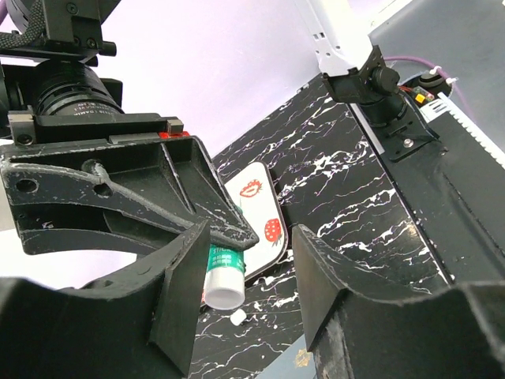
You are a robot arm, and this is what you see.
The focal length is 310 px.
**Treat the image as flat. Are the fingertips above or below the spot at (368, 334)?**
The fingertips appear above the spot at (368, 334) in the image.

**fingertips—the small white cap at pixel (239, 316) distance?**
About 0.447 m from the small white cap at pixel (239, 316).

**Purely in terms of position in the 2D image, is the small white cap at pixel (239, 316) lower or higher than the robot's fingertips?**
In the 2D image, the small white cap at pixel (239, 316) appears lower than the robot's fingertips.

